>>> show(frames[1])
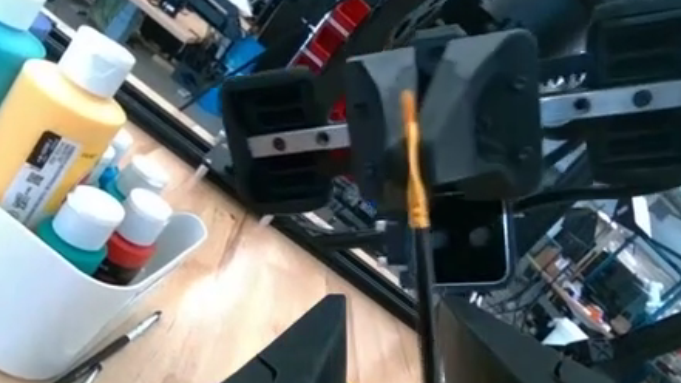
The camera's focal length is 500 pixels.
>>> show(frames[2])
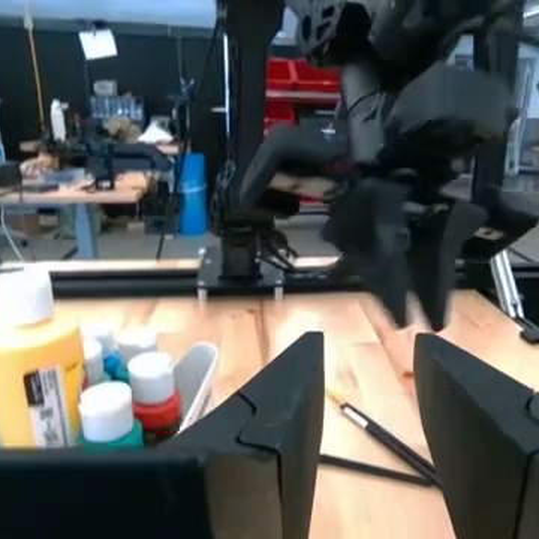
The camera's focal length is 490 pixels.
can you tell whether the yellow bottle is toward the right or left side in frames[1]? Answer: Left.
